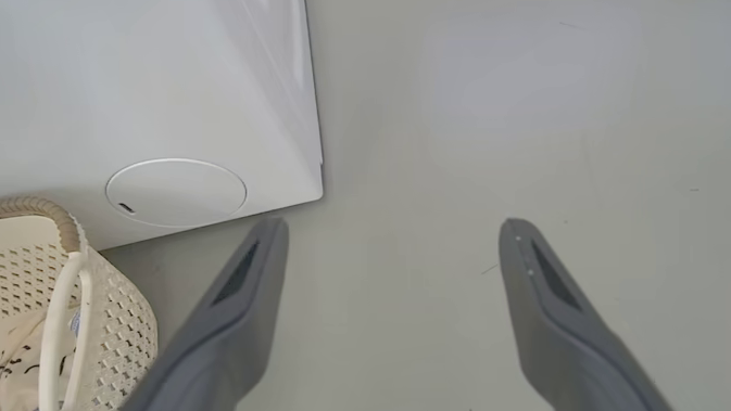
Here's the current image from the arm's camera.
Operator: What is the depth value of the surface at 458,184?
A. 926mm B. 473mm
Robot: B
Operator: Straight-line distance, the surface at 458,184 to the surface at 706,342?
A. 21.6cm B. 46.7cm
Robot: A
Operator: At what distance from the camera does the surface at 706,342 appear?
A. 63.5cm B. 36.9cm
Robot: B
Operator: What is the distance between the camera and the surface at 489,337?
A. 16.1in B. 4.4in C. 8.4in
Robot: A
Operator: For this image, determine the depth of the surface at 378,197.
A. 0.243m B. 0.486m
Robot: B
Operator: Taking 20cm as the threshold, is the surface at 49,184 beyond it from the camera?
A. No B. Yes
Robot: B
